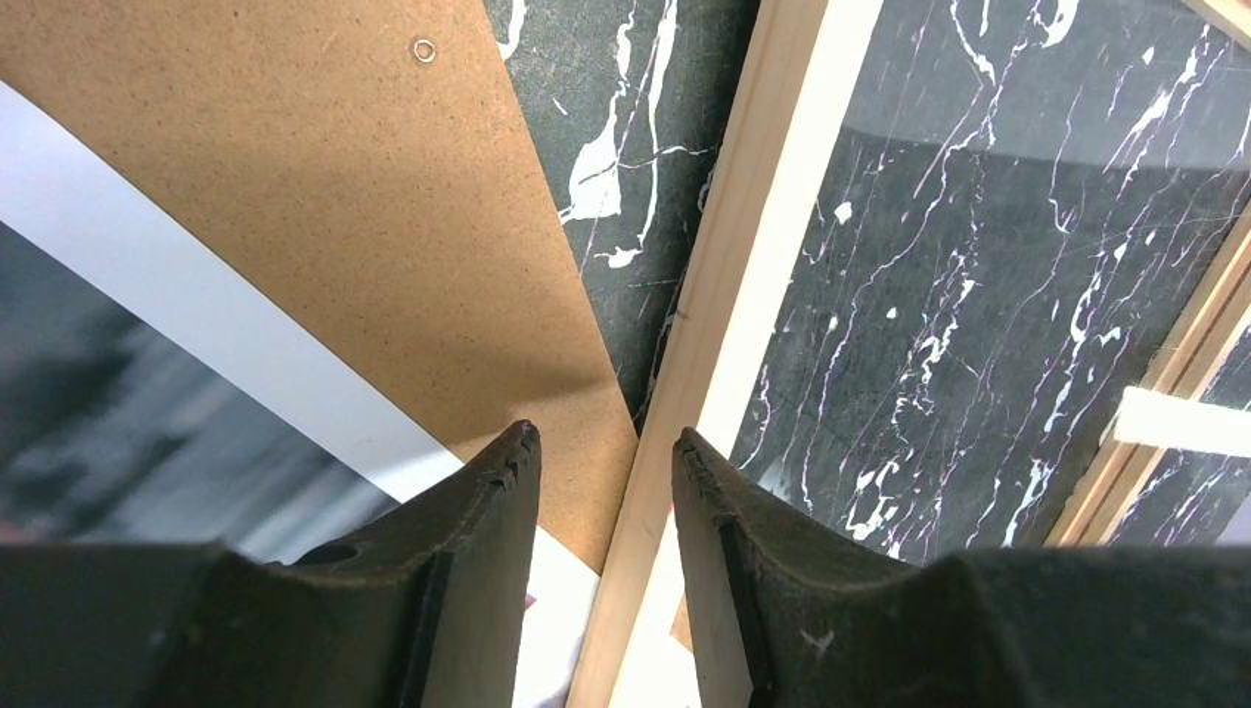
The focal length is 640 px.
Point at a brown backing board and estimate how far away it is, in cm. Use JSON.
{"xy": [337, 158], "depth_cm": 11.2}
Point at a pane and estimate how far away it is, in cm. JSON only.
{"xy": [1036, 191], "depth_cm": 21.9}
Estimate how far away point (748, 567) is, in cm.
7.2
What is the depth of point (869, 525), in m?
0.268
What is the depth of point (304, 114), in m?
0.107
